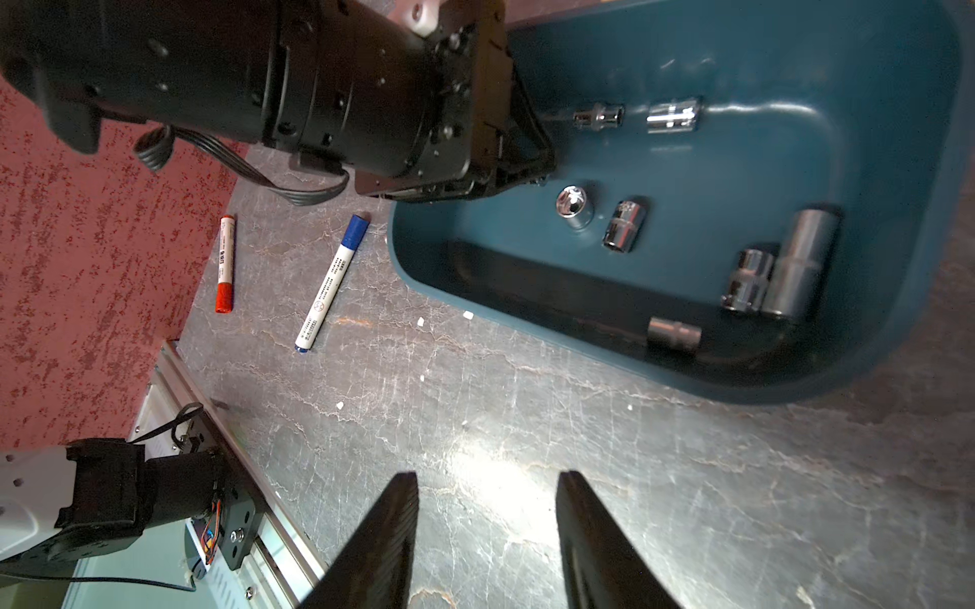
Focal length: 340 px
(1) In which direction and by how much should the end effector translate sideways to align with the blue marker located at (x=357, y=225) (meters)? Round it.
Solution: 0.13 meters left
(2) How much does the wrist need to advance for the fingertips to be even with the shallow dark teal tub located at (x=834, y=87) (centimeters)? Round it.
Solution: Approximately 12 centimeters
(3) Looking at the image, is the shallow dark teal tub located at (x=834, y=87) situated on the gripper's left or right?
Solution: Right
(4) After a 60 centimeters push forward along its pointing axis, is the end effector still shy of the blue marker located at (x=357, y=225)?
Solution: Nope
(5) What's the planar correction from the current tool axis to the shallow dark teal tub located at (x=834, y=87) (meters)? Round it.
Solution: 0.16 meters right, 0.10 meters up
